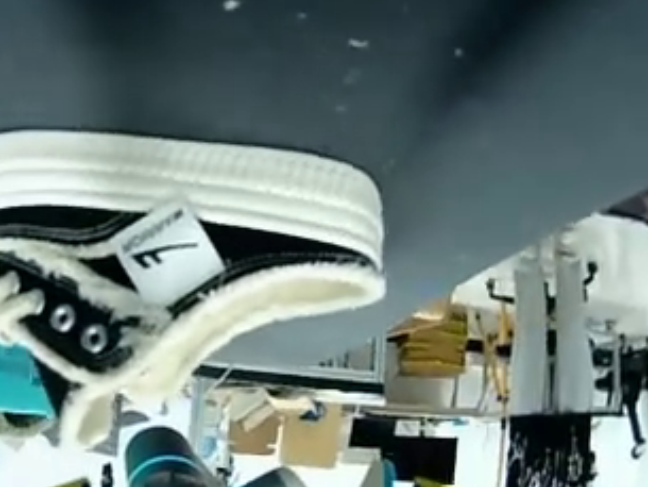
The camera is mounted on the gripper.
Prompt: Could you figure out which of the spot at (504, 383) and the shoe seen at (156, 254) is farther away?
Response: spot at (504, 383)

Prompt: Depth of the spot at (292, 311) from the viewer in inches? Roughly is fine. Digits only.
Response: 9

Prompt: Could you estimate how far the spot at (49, 460) is from the camera in inches? Roughly is fine. Digits only.
Response: 107

Prompt: Determine whether the spot at (45, 188) or the spot at (234, 49) is closer to the camera.
Response: spot at (234, 49)

Prompt: Could you tell me how far apart the spot at (234, 49) and the spot at (504, 383) really are in inches? Roughly is fine. Digits only.
Response: 117

